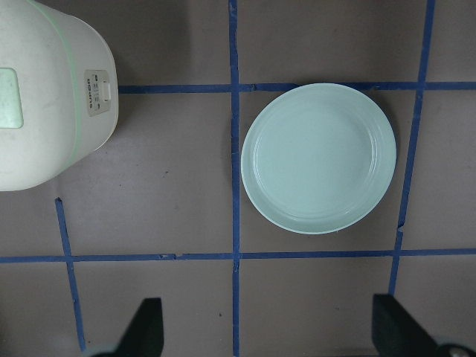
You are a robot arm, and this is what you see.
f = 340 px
Query: Gripper needs to go left or right to reach the pale green button at (10, 104)?
Result: left
Query: Along the approach direction, how far is the pale green button at (10, 104) past the fingertips? A rough figure will do. Spell it out.
Result: one hundred eleven millimetres
